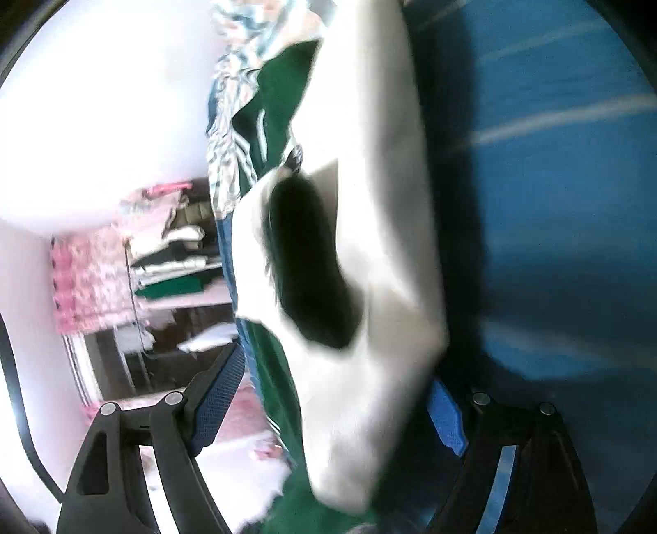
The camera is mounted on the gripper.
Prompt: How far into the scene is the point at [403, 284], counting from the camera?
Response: 9.0 cm

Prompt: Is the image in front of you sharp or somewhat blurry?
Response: Somewhat blurry

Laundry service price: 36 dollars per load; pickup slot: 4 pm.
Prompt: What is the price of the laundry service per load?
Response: 36 dollars

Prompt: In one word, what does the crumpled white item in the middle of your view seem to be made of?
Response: Fabric

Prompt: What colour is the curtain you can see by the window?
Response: The curtain is pink with a pale pattern.

